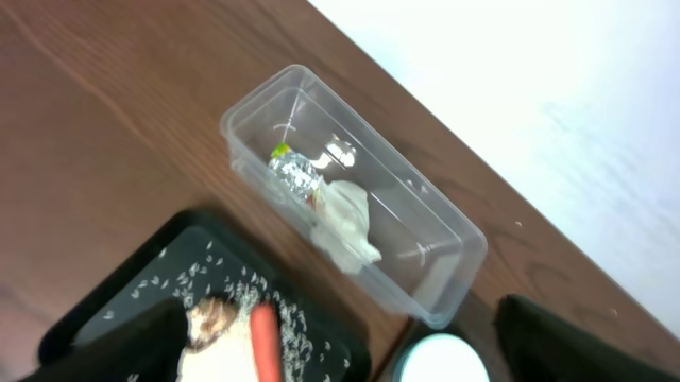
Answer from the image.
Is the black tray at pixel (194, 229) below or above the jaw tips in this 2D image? above
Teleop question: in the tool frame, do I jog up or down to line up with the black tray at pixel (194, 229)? down
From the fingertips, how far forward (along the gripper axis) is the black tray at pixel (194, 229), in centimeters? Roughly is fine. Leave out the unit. 26
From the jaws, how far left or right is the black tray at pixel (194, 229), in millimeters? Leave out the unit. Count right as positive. -168
